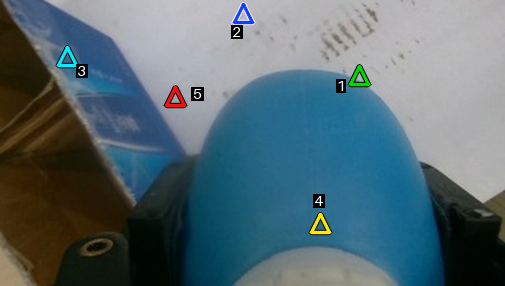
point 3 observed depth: 0.26 meters
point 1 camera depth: 0.37 meters
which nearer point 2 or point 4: point 4
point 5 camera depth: 0.39 meters
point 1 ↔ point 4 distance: 0.34 meters
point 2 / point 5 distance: 0.12 meters
